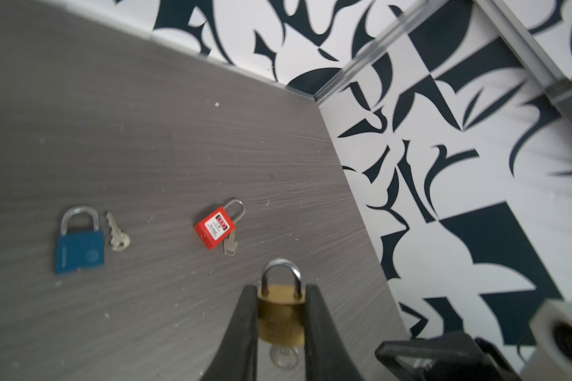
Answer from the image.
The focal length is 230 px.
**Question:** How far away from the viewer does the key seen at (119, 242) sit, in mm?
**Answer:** 261 mm

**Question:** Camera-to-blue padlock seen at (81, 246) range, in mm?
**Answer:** 230 mm

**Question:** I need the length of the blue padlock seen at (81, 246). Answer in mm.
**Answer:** 63 mm

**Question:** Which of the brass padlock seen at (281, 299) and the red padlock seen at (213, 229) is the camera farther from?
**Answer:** The red padlock

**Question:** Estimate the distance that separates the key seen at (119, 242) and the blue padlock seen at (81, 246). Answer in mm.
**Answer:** 36 mm

